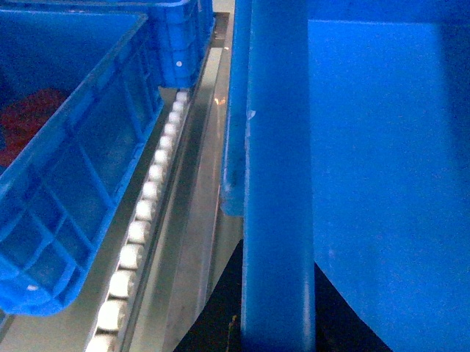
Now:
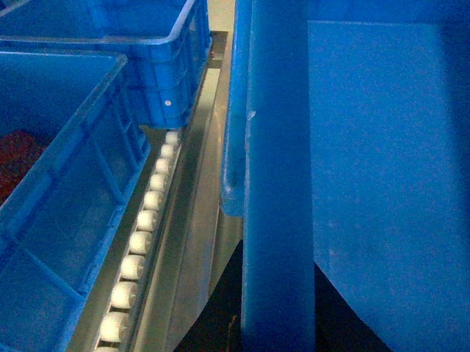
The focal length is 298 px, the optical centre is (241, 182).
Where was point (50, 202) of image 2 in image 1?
[91, 115]
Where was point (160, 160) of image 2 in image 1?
[172, 113]
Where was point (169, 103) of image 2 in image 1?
[180, 64]
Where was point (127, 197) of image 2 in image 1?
[145, 138]
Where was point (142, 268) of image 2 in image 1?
[160, 193]
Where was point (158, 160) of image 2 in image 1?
[170, 113]
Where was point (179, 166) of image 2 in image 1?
[188, 121]
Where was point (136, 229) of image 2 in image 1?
[153, 165]
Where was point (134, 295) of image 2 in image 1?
[154, 212]
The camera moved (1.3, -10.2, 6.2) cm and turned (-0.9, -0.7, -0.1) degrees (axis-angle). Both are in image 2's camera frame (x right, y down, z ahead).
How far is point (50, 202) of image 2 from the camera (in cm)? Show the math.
In image 1: (91, 115)
Lens distortion: small
With the camera's turn undone = (91, 115) rotated by (0.9, 0.7, 0.1) degrees = (95, 110)
Disparity in y = 110 - 202 = -92 px
Pixels from centre = 110 - 182 = -72 px
Depth = (focal length * move down - pixels from centre * move ahead) / disparity = (298 * (-10.2) - (-72) * 6.2) / (-92) = (-3039.6 - (-446.4)) / (-92) = -2593.2 / (-92) = 28.2 cm
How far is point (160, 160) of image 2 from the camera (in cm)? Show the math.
In image 1: (172, 113)
Lens distortion: small
With the camera's turn undone = (172, 113) rotated by (0.9, 0.7, 0.1) degrees = (176, 108)
Disparity in y = 108 - 160 = -52 px
Pixels from centre = 108 - 182 = -74 px
Depth = (focal length * move down - pixels from centre * move ahead) / disparity = (298 * (-10.2) - (-74) * 6.2) / (-52) = (-3039.6 - (-458.8)) / (-52) = -2580.8 / (-52) = 49.6 cm
